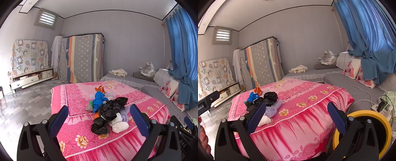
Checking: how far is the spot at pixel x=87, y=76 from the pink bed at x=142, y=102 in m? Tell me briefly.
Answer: Looks like 2.00m.
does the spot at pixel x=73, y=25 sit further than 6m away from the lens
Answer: no
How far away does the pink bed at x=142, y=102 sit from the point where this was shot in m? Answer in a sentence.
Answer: The camera is 0.47m from the pink bed at x=142, y=102.
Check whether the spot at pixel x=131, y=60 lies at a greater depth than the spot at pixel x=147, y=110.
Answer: yes
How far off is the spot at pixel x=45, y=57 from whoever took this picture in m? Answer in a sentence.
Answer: That's 2.26m.
